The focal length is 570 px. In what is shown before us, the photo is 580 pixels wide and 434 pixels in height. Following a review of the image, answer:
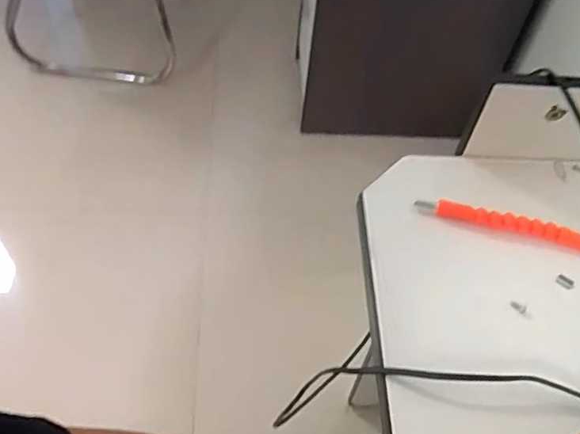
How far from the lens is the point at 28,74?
5.229 feet

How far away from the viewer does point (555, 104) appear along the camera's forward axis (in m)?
0.519

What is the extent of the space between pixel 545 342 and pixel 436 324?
0.087 meters

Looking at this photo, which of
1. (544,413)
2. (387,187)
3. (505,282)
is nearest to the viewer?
(544,413)

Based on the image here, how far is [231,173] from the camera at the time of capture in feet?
5.391

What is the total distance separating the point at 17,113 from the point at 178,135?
0.441 m

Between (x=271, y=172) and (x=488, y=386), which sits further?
(x=271, y=172)

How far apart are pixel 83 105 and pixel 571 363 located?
151.3 cm

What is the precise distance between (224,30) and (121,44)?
0.534 meters

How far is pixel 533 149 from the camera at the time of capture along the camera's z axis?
0.562 metres

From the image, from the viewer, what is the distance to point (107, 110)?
5.409 ft

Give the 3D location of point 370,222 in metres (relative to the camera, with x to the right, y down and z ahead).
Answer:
(0.074, 0.005, 0.520)

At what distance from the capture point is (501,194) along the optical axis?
55.2cm

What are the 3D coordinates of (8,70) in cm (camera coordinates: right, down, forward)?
(-77.6, -40.2, 159.3)

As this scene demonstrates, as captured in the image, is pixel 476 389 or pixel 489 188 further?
pixel 489 188

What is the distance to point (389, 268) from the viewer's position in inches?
19.82

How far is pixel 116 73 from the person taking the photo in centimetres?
157.9

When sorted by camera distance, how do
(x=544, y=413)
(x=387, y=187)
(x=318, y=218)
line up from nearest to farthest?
(x=544, y=413), (x=387, y=187), (x=318, y=218)

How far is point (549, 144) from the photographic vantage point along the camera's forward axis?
0.557m

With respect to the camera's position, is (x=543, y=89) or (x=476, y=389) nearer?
(x=476, y=389)

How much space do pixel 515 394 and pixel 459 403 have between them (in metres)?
0.042

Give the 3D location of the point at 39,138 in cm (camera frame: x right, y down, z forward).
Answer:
(-70.1, -22.0, 161.0)

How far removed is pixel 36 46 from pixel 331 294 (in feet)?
3.378
